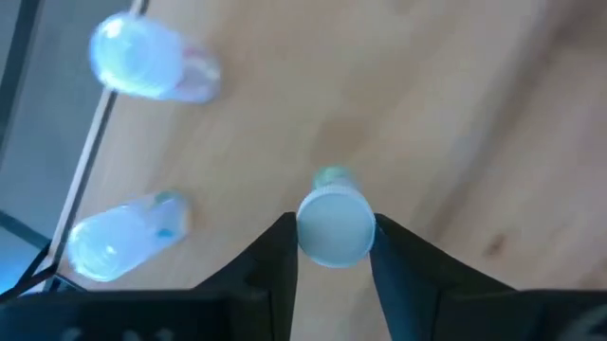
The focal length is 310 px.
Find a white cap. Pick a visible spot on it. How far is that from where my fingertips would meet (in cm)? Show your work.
Where the fingertips would meet: pixel (334, 226), depth ≈ 11.0 cm
White cap: pixel (336, 218), depth ≈ 8.8 cm
Forward = object depth − fingertip depth = 8.8 − 11.0 = -2.2 cm
Right of the fingertips ≈ -0.2 cm
Down from the fingertips ≈ -0.6 cm
Total distance = √(forward² + right² + down²) = √((-2.2)² + (-0.2)² + (-0.6)²) = 2.3 cm
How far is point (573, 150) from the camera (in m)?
0.196
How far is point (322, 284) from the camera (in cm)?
21.9
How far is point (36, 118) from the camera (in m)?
1.037
